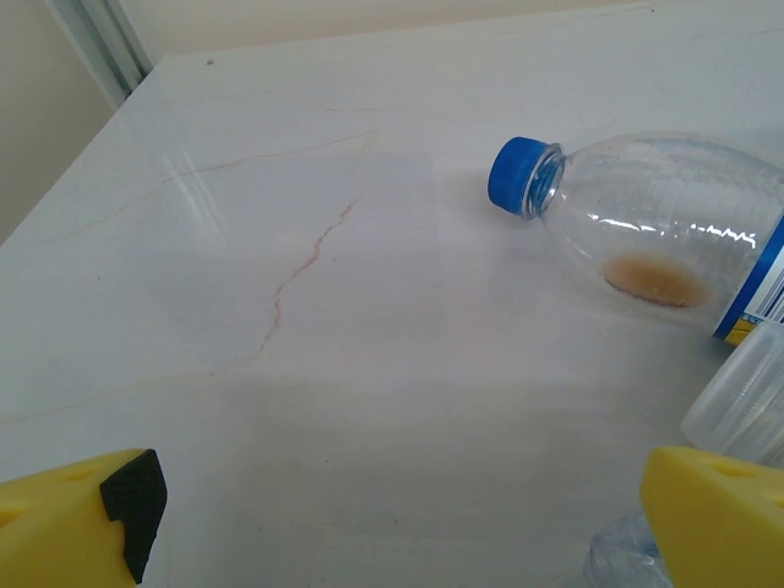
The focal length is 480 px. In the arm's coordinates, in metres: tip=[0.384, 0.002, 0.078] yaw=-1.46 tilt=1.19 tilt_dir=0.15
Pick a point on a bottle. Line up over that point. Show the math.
Bottle: at (665, 219)
Spot straight below the gripper: (426, 557)
Gap right in the image ≈ 0.088 m
Gap up in the image ≈ 0.090 m
Image right, in the arm's axes = (cos(yaw), sin(yaw)) = (cos(-1.46), sin(-1.46)) = (0.111, -0.994)
Image up, in the arm's axes = (-sin(yaw), cos(yaw)) = (0.994, 0.111)
Move = gap right * image right + gap up * image up = 0.088 * (0.111, -0.994) + 0.090 * (0.994, 0.111) = (0.099, -0.077) m
Goal = tip + move = (0.384, 0.002) + (0.099, -0.077) = (0.483, -0.075) m
Length of the move = sqrt(0.099^2 + (-0.077)^2) = 0.125 m
Lined up before moving (within 0.02 m)? 0.125 >= 0.02, so no
